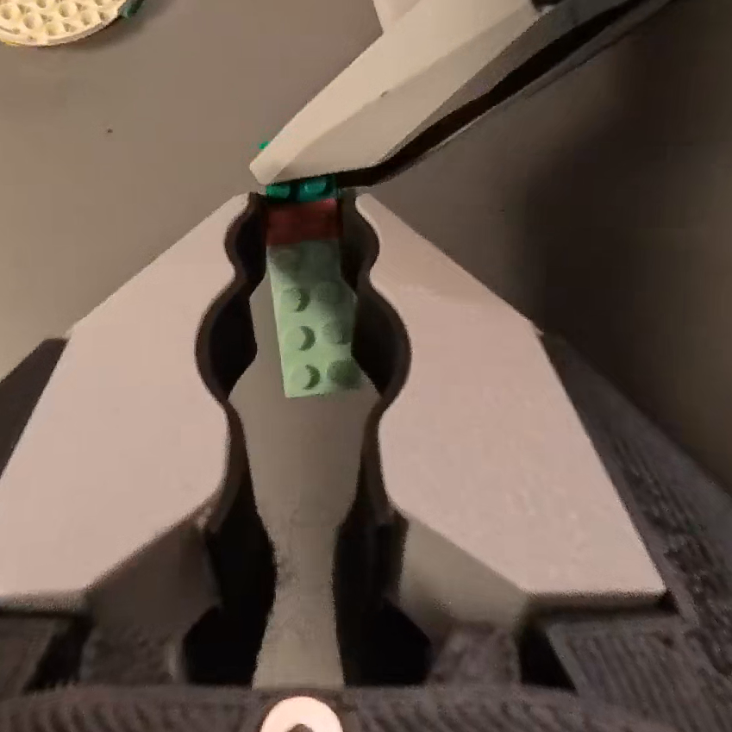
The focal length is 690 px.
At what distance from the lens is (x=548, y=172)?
204 millimetres

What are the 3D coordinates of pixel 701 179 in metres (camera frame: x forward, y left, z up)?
(0.205, -0.096, 0.055)

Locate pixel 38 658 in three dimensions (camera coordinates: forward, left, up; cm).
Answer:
(6.1, 2.8, -2.4)

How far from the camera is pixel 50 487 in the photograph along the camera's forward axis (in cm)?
7.3

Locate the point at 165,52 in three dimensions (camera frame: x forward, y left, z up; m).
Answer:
(0.208, 0.065, 0.101)

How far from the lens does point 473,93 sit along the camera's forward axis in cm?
13.0

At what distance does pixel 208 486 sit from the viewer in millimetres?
75

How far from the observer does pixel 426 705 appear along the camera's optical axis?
5.7 cm

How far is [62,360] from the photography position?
8.8 cm

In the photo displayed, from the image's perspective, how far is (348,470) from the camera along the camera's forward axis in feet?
0.632

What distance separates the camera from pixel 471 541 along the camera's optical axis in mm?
72

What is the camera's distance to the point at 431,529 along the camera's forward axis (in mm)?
73
